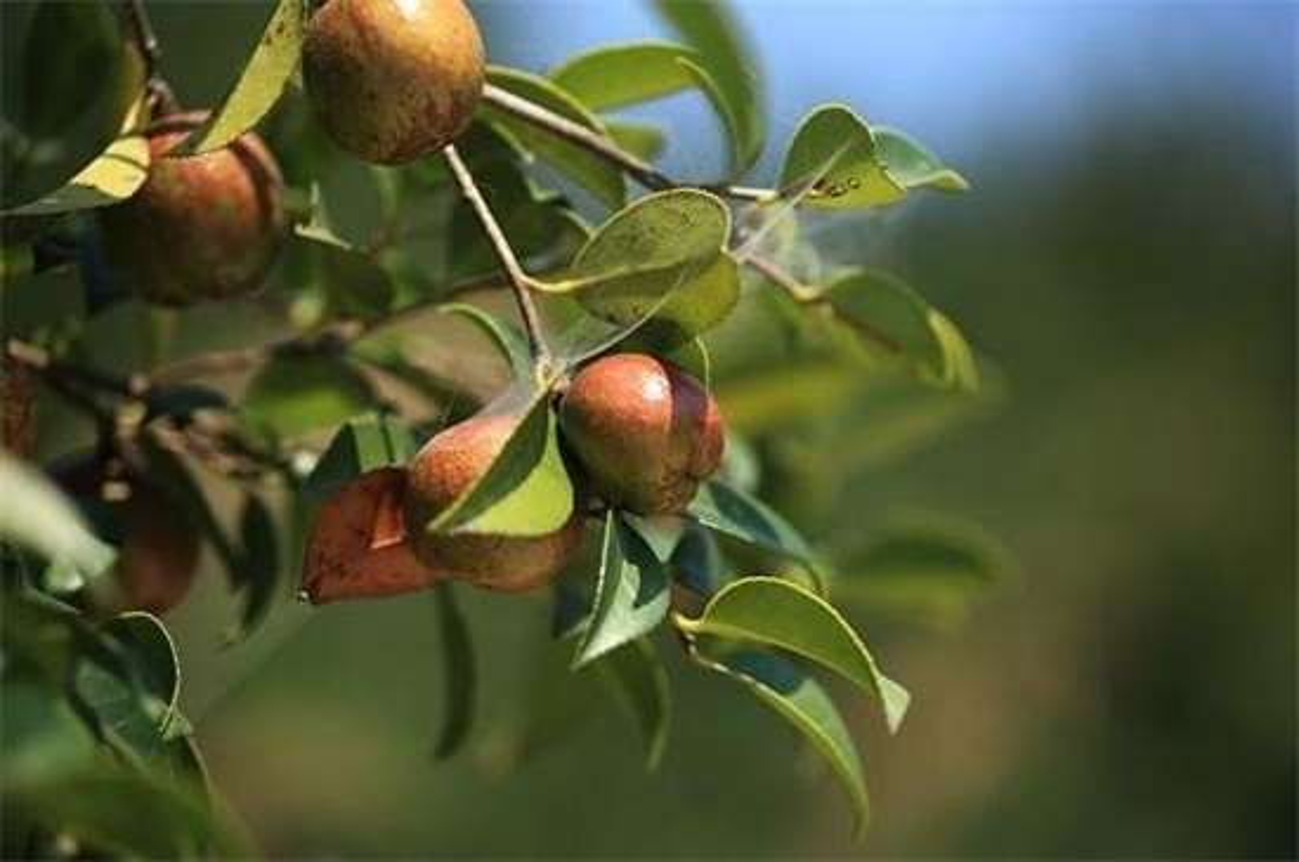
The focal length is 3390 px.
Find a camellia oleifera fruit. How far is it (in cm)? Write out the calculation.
Location: (199, 218)
Endpoints: (135, 289), (263, 142)
Apparent size = √((263 − 135)² + (289 − 142)²) = 195 px
Real size ≈ 3.8 cm
Distance = focal length × real size ÷ apparent size = 3390 × 3.8 ÷ 195 = 66.1 cm
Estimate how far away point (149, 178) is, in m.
0.65
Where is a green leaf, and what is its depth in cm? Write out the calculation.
Location: (799, 634)
Endpoints: (719, 593), (910, 697)
Apparent size = √((910 − 719)² + (697 − 593)²) = 217 px
Real size ≈ 3.8 cm
Distance = focal length × real size ÷ apparent size = 3390 × 3.8 ÷ 217 = 59.4 cm
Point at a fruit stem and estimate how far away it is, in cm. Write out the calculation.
Location: (501, 253)
Endpoints: (449, 145), (549, 364)
Apparent size = √((549 − 449)² + (364 − 145)²) = 241 px
Real size ≈ 4.3 cm
Distance = focal length × real size ÷ apparent size = 3390 × 4.3 ÷ 241 = 60.5 cm
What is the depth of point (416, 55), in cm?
59.0
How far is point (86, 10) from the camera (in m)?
0.73
